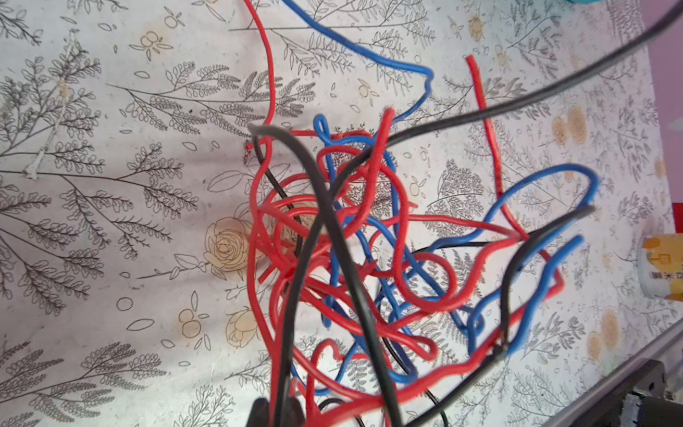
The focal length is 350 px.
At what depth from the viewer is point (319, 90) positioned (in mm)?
213

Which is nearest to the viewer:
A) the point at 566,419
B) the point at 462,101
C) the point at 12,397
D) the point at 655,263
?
the point at 12,397

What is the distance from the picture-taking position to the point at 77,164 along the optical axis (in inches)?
5.12

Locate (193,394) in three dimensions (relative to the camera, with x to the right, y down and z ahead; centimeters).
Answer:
(-7.0, 7.9, 15.2)

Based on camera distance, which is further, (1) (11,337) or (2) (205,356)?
(2) (205,356)

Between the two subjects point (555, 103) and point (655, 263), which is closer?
point (555, 103)

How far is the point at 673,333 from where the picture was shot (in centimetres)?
52.3

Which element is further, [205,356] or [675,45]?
[675,45]

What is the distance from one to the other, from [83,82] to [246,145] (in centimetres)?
7.8

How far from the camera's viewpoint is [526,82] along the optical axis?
364mm

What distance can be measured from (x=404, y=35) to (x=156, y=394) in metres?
0.261

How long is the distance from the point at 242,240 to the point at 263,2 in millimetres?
126

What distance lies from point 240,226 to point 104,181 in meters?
0.066

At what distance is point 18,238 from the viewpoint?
0.115 metres

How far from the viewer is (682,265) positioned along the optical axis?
453mm

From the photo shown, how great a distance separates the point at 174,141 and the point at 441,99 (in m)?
0.204

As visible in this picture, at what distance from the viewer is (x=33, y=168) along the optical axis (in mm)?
120

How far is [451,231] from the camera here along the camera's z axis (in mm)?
278

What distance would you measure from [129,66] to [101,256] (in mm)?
82

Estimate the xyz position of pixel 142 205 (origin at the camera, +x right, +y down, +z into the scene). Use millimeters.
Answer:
(-91, -3, 145)

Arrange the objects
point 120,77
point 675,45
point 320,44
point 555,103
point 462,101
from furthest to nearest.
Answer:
point 675,45
point 555,103
point 462,101
point 320,44
point 120,77

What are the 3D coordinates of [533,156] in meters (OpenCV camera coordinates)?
(0.170, -0.048, 0.359)

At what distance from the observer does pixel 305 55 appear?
0.683 ft
